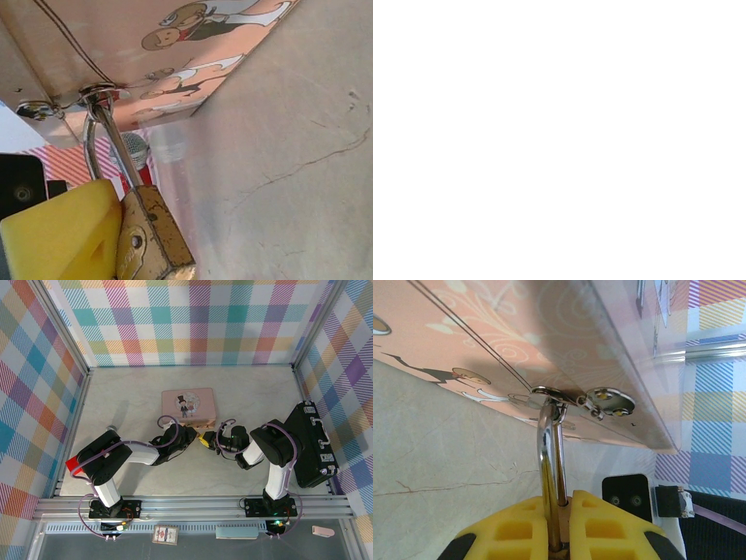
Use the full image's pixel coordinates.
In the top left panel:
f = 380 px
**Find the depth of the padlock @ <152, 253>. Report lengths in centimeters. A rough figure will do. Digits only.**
9

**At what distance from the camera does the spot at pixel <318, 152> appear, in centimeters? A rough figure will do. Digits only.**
11

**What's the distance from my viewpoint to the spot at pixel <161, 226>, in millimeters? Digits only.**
92

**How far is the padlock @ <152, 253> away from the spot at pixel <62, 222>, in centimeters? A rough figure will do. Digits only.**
3

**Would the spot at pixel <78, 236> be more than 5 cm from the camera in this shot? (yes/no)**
Yes

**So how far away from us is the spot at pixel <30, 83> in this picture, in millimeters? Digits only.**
107

